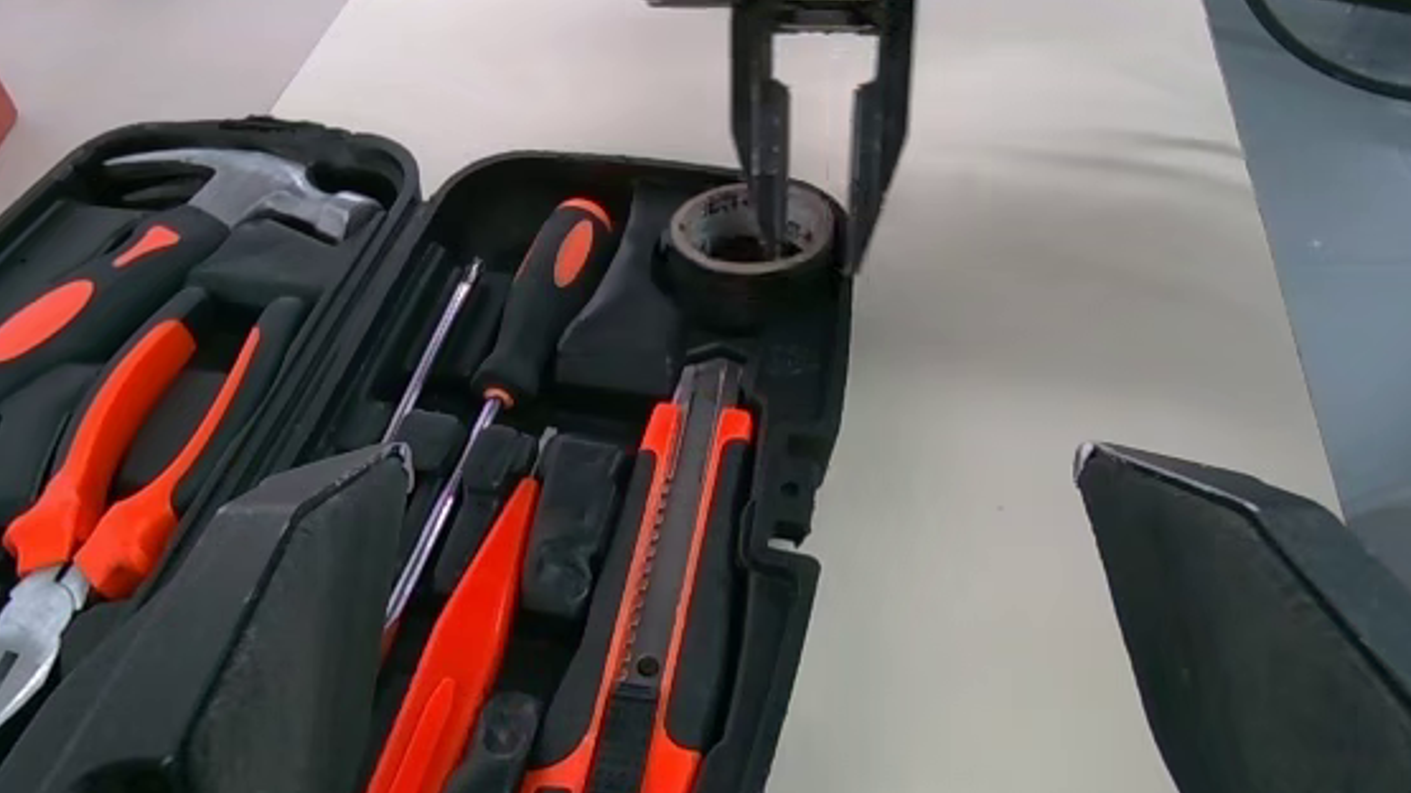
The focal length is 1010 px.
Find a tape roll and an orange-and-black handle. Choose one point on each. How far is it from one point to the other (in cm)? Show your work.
Tape roll: pixel (725, 278), depth: about 28.8 cm
Orange-and-black handle: pixel (97, 303), depth: about 30.5 cm
Difference across the image: about 19.1 cm
Depth difference = 30.5 - 28.8 = 1.7 cm
Total distance = sqrt(difference across the image^2 + depth difference^2) = sqrt(19.1^2 + 1.7^2) = 19.2 cm
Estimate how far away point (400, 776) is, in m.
0.212
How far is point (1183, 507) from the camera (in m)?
0.083
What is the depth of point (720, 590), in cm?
23.9
